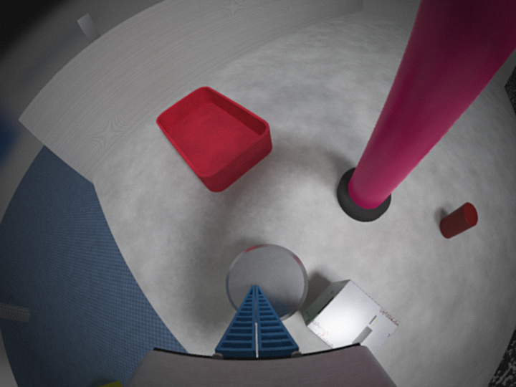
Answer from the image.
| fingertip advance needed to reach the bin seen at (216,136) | 9.5in. |
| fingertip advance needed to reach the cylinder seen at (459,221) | 1.2in. |
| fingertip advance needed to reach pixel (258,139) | 6.1in. |
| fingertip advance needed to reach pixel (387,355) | 0.6in. |
